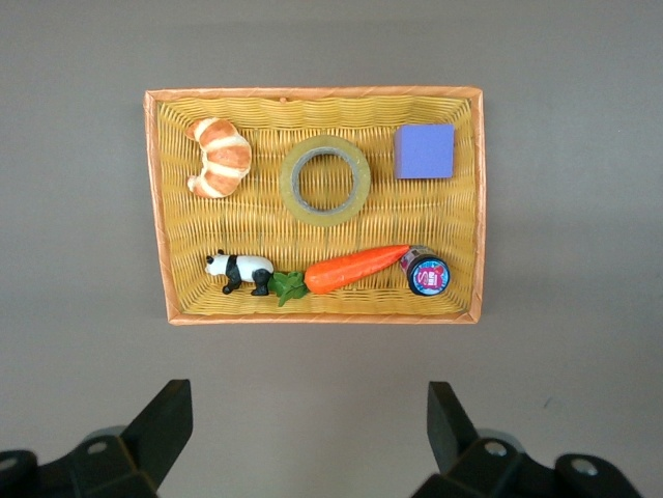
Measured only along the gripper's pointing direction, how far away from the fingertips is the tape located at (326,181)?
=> 0.384 m along the approach axis.
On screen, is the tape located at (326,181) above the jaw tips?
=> Yes.
